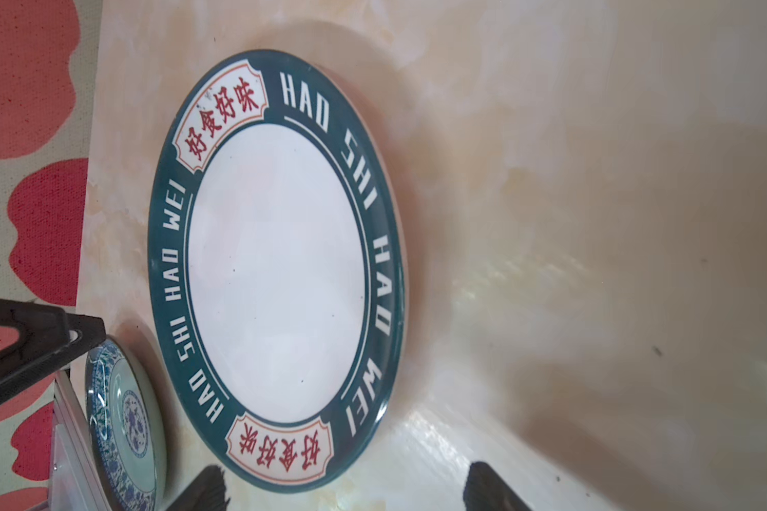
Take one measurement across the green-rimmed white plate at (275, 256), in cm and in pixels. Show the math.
Physical span ≈ 17.0 cm
Opposite edges: (246, 52), (307, 488)
Span in the image = √((307 - 246)² + (488 - 52)²) = 440 px
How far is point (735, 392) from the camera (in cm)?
7.7
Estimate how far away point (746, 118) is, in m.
0.073
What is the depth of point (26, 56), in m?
0.312
